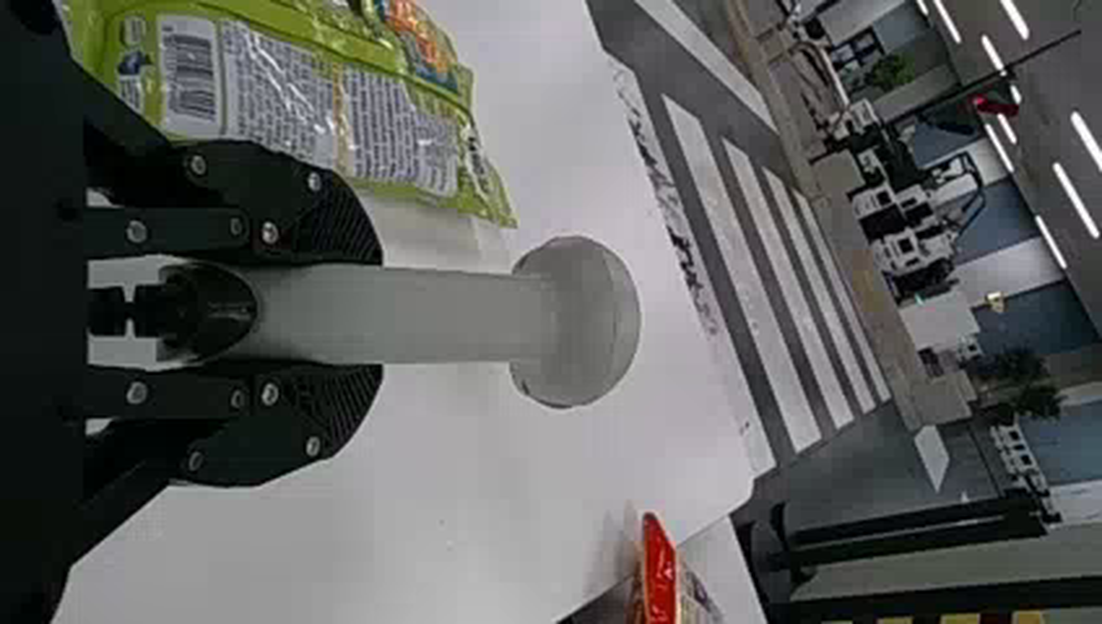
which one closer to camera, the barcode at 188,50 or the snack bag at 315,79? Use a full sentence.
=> Out of the barcode at 188,50 and the snack bag at 315,79, closest to the camera is the barcode.
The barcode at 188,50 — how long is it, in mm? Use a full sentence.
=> Judging from the image, the barcode at 188,50 is about 33 mm long.
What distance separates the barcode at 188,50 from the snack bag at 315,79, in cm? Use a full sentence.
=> The actual distance between the barcode at 188,50 and the snack bag at 315,79 is close to 5 cm.
